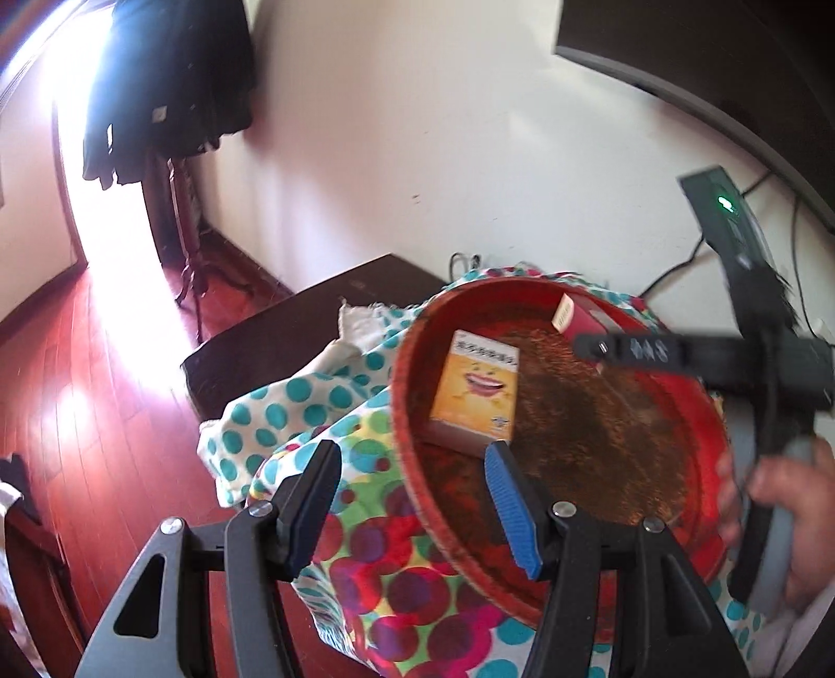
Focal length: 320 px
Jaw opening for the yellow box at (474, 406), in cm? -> 5.2 cm
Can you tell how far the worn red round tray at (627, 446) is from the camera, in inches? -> 8.7 in
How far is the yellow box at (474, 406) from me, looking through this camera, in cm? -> 19.3 cm
